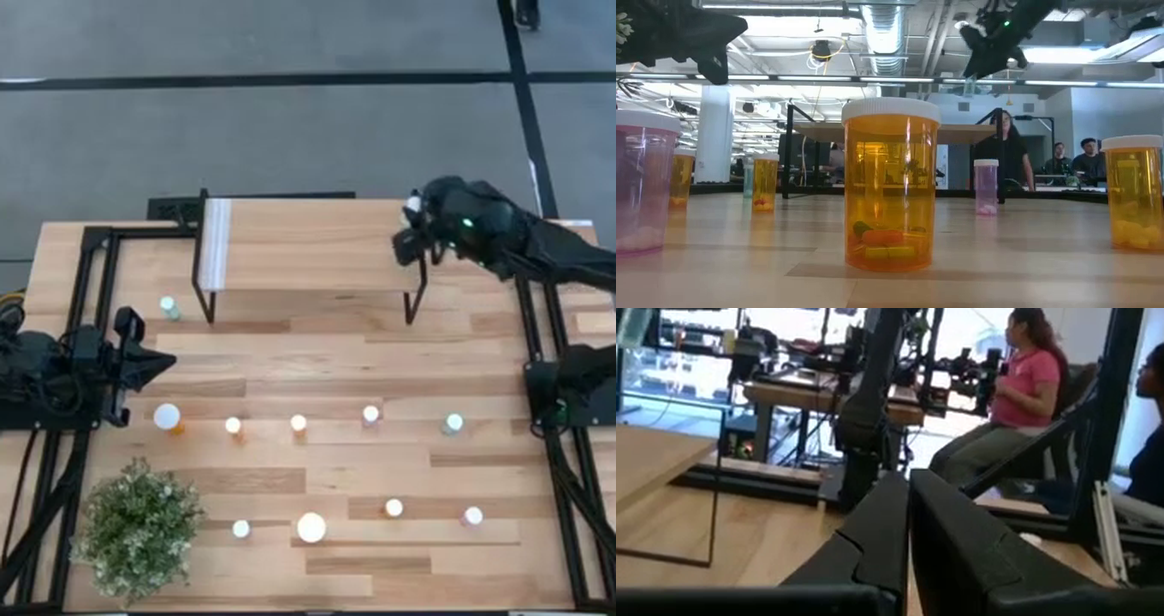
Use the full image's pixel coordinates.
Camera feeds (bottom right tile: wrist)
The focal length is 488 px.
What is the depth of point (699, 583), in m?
0.506
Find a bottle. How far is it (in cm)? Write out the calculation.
Location: (635, 324)
Edges: (624, 348), (639, 309)
Size in pixels = sqrt((639 - 624)^2 + (348 - 309)^2) = 42 px
True size: about 4.2 cm
Depth = focal length * true size / size in pixels = 488 * 4.2 / 42 = 48.8 cm
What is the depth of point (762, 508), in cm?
74.2
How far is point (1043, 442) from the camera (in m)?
0.761
